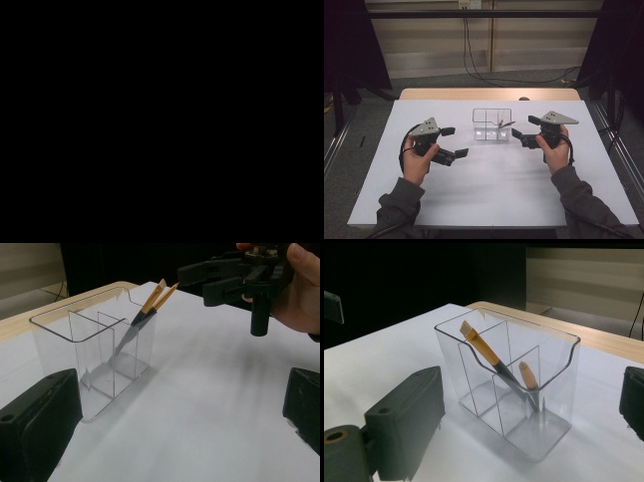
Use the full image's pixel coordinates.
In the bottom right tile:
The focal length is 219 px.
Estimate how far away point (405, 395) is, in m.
0.060
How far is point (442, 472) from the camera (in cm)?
19.2
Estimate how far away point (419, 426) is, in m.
0.062
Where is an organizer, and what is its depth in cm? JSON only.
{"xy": [552, 394], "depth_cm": 15.9}
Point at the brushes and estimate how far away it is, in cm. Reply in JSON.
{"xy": [483, 348], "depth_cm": 13.8}
